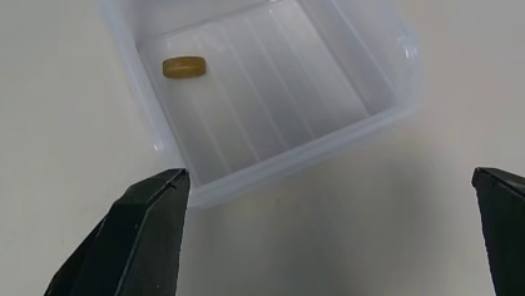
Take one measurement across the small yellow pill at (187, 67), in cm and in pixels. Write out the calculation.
Actual size ≈ 1.9 cm
Edges: (163, 67), (206, 67)
Size in the image = 206 - 163 = 43 px
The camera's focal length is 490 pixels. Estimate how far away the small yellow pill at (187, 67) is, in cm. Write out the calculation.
Depth = focal length · actual size / size in the image = 490 · 1.9 / 43 = 21.7 cm
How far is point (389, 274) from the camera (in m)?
0.185
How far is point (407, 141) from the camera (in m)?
0.212
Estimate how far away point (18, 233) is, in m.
0.189
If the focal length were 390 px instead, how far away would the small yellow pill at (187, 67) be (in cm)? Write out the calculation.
Depth = focal length · actual size / size in the image = 390 · 1.9 / 43 = 17.2 cm
